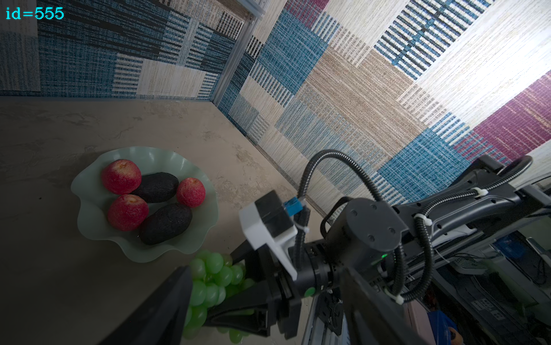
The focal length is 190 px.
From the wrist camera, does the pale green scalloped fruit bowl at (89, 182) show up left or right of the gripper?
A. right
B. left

B

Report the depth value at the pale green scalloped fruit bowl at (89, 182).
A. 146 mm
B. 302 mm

B

